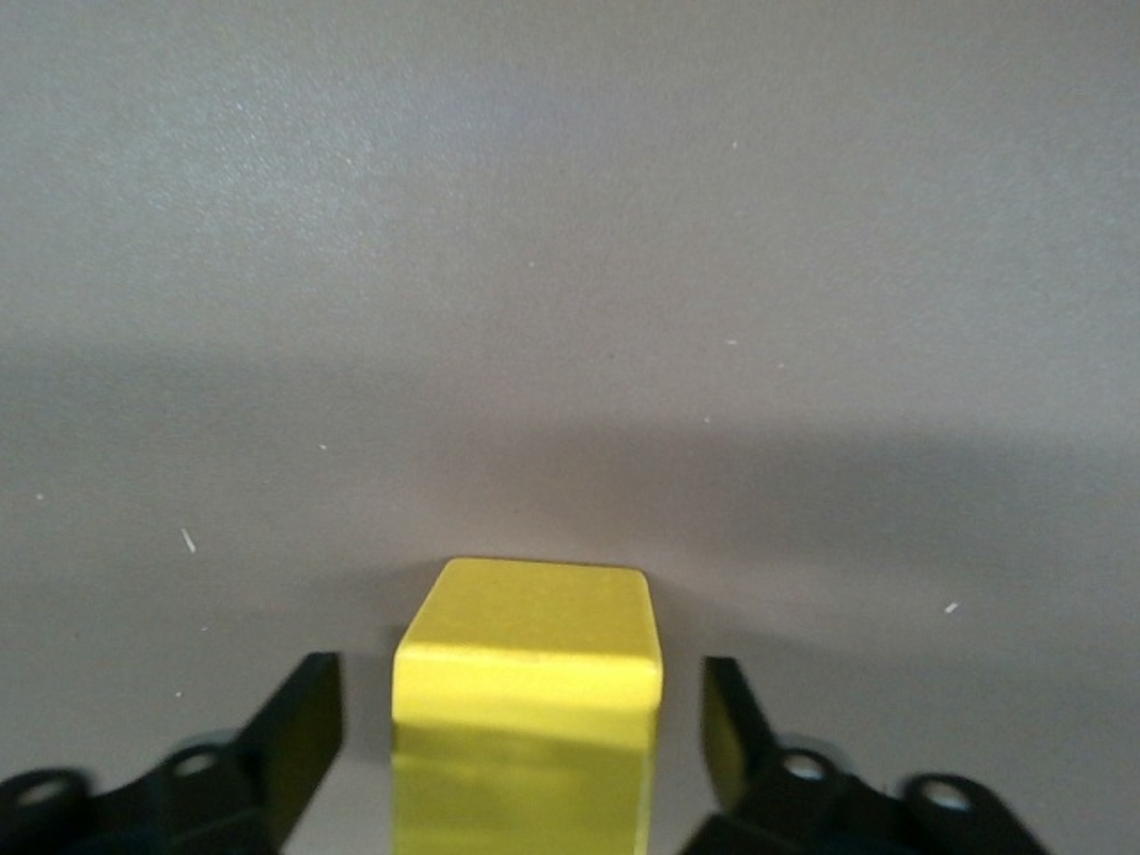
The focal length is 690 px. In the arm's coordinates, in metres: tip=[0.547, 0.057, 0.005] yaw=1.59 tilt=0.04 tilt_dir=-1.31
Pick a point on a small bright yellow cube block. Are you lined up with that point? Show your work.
Small bright yellow cube block: at (528, 659)
Spot straight below the gripper: (529, 681)
Error right in the picture ≈ 0.003 m
Error up in the picture ≈ 0.022 m
Picture right, in the arm's axes = (cos(yaw), sin(yaw)) = (cos(1.59), sin(1.59)) = (-0.019, 1.000)
Picture up, in the arm's axes = (-sin(yaw), cos(yaw)) = (-1.000, -0.019)
Move = error right × picture right + error up × picture up = 0.003 × (-0.019, 1.000) + 0.022 × (-1.000, -0.019) = (-0.022, 0.003) m
Goal = tip + move = (0.547, 0.057) + (-0.022, 0.003) = (0.525, 0.060) m
Length of the move = √((-0.022)² + 0.003²) = 0.022 m
Lined up (within 0.02 m)? 0.022 ≥ 0.02, so no
